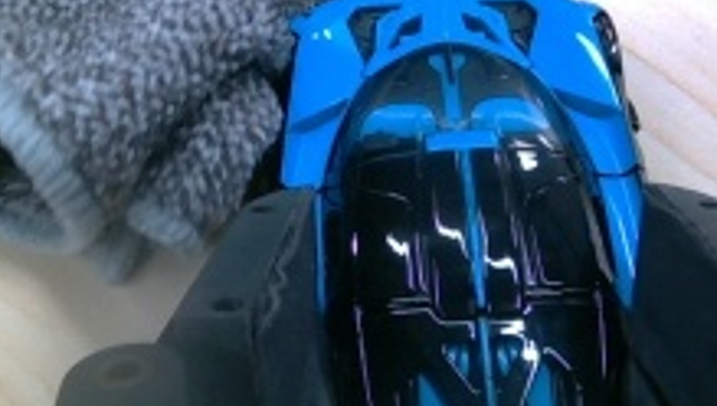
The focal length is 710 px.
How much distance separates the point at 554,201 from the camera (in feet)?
0.293

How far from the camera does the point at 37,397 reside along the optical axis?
0.133 m

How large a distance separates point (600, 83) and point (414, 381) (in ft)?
0.196

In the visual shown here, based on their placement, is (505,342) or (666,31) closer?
(505,342)

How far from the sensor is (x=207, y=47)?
0.420 feet

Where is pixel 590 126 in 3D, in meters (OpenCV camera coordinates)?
(0.036, -0.012, 0.106)

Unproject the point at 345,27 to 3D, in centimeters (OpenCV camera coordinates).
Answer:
(-0.2, -3.2, 13.2)

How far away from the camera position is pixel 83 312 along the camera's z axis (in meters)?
0.141

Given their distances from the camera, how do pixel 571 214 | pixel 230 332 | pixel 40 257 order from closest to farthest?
pixel 230 332 → pixel 571 214 → pixel 40 257

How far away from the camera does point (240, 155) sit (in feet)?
0.419

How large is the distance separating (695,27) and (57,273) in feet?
0.495

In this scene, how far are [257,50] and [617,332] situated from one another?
0.272ft

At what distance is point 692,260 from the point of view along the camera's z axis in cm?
7.7

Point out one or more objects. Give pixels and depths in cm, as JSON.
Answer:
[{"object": "blue toy car", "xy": [466, 253], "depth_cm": 8.5}]

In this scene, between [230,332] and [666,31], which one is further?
[666,31]

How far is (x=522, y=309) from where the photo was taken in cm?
8.1

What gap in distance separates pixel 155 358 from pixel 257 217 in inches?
1.09

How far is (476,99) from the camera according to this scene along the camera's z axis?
0.365ft
